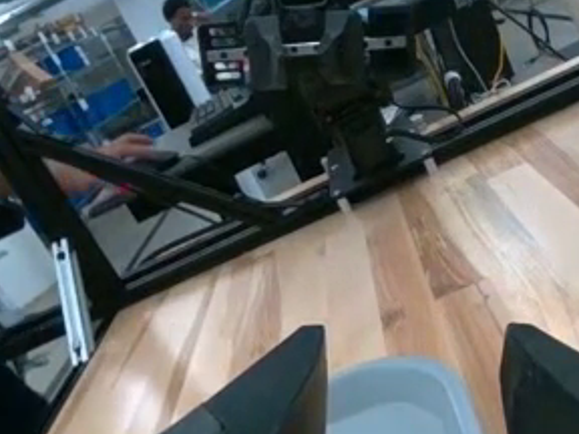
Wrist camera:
distance from camera to pixel column 39, row 175 (cm) = 76.5
pixel column 115, row 89 camera distance (cm) = 493.1
pixel column 292, row 111 z-depth (cm) = 124.3
pixel column 382, row 344 z distance from camera (cm) = 45.7
pixel column 95, row 366 z distance from camera (cm) = 69.1
